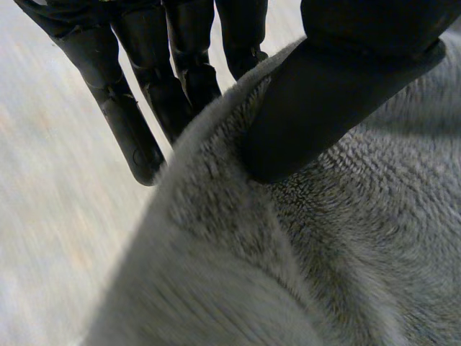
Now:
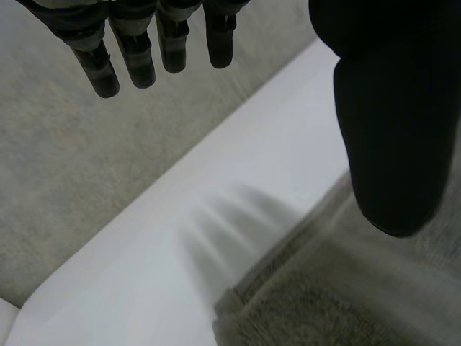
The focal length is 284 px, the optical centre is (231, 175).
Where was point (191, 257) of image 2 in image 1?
out of view
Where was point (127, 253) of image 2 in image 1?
out of view
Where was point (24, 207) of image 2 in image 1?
[17, 318]
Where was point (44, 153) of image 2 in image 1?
[54, 270]
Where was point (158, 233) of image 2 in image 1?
out of view
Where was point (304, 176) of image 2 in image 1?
out of view
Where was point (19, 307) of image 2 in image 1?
out of view
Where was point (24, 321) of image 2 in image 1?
out of view
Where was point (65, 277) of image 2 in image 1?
out of view
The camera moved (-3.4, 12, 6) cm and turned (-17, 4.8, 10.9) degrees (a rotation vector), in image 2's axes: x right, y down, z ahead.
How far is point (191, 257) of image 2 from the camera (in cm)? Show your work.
Match in image 1: out of view, so can't triangulate
Depth by eye ≈ 29.4 cm
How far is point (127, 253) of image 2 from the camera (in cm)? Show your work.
Match in image 1: out of view, so can't triangulate
Depth by eye ≈ 38.5 cm
